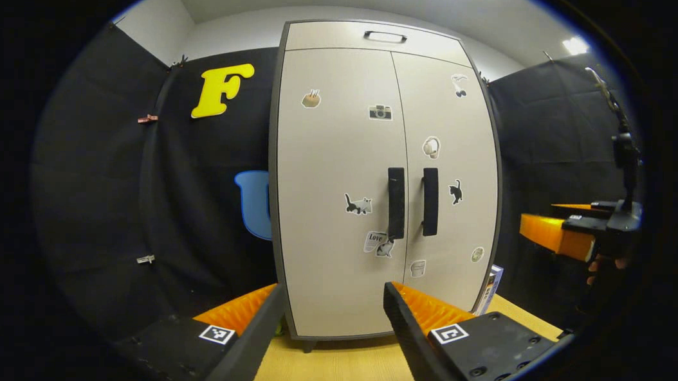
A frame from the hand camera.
depth of the small box @ (x=490, y=286)
Measure in millimetres. A rough figure will do. -> 437 millimeters
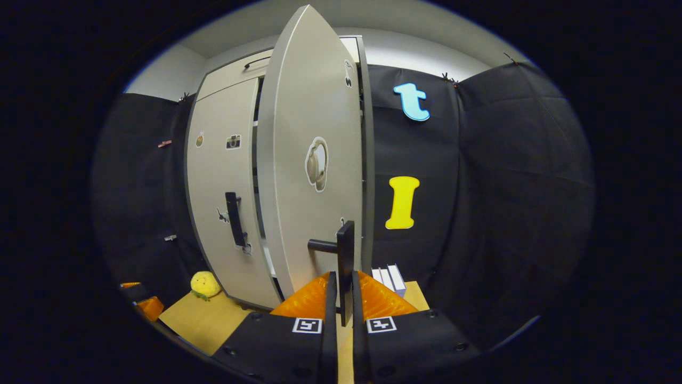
depth of the spot at (x=365, y=162)
Measure in millimetres. A rough figure will do. -> 312 millimeters
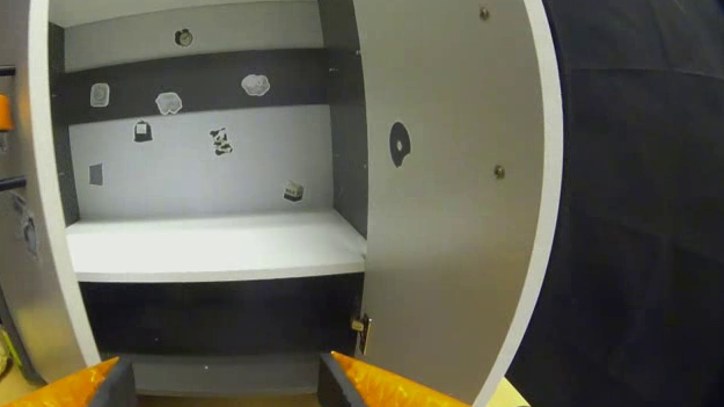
depth of the spot at (x=377, y=51)
Measure in millimetres. A rough figure will do. -> 342 millimeters
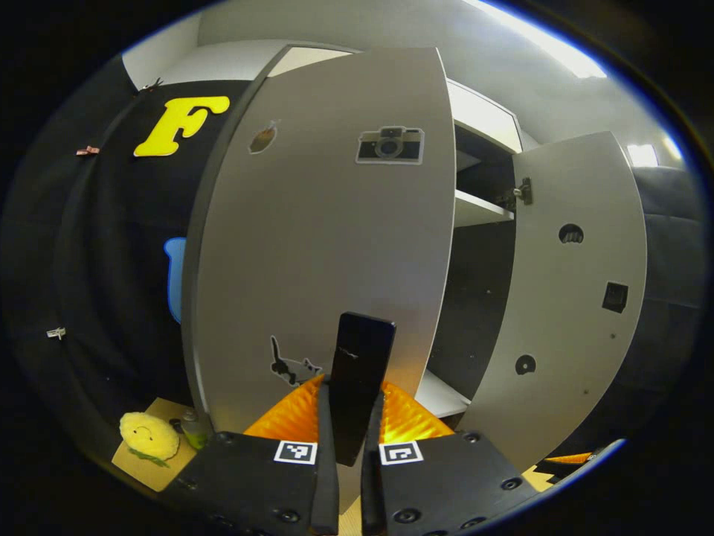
depth of the spot at (x=373, y=251)
Measure in millimetres. A rough figure will do. -> 149 millimeters
